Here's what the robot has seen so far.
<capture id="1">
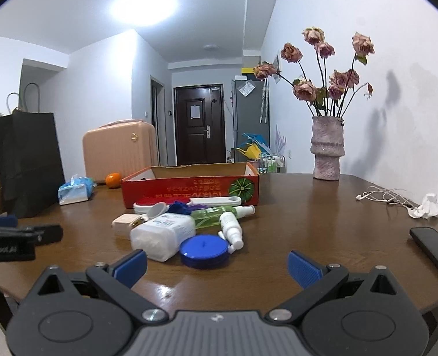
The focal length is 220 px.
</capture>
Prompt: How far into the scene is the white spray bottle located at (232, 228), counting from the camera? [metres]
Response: Approx. 0.316 m.

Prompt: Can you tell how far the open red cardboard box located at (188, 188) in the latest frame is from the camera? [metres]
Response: Approx. 0.483 m.

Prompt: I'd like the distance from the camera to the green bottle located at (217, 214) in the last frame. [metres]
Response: Approx. 0.378 m.

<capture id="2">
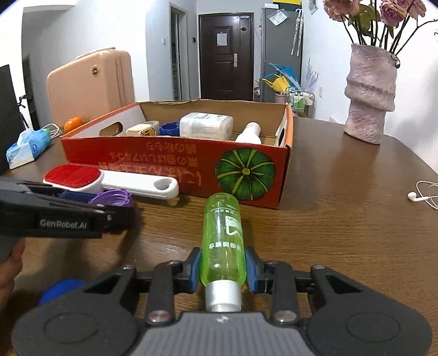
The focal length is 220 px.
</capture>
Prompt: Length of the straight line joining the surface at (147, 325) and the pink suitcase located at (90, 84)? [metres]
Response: Approx. 0.681 m.

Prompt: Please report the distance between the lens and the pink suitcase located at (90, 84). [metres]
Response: Approx. 0.518 m.

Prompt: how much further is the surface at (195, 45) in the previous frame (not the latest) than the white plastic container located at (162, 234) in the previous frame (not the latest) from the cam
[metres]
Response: Approx. 3.405 m.

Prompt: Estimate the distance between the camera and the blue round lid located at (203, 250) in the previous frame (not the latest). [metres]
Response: Approx. 0.270 m.

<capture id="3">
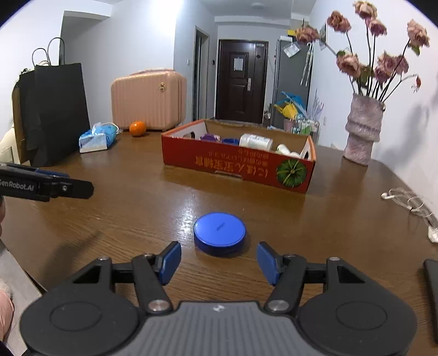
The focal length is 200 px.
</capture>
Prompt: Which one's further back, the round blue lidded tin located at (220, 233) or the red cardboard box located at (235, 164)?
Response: The red cardboard box.

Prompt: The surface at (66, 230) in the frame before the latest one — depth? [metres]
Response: Approx. 0.108 m.

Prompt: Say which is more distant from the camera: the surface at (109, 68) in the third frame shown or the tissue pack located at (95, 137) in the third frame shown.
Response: The surface at (109, 68) in the third frame shown.

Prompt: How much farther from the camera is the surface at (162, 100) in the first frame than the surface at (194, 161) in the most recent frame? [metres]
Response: 3.898 m.

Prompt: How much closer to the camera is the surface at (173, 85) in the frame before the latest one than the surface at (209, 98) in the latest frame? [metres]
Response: 0.889 m.

